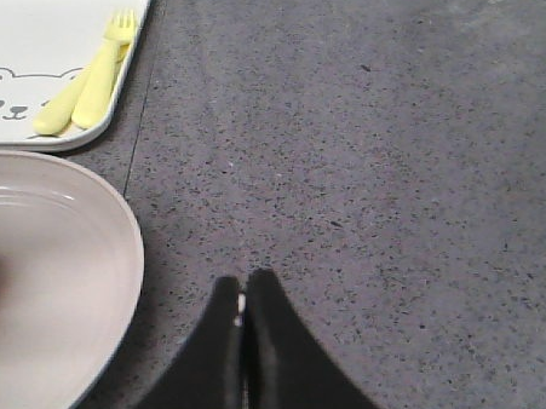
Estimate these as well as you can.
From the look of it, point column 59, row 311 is 29.2 cm from the camera.
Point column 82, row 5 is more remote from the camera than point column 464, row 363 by 26.3 cm.
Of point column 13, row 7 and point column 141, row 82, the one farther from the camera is point column 13, row 7.
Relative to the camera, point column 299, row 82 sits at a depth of 44.9 cm.
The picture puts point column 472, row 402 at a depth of 26.3 cm.
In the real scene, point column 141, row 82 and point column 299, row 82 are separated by 12.2 cm, point to point.
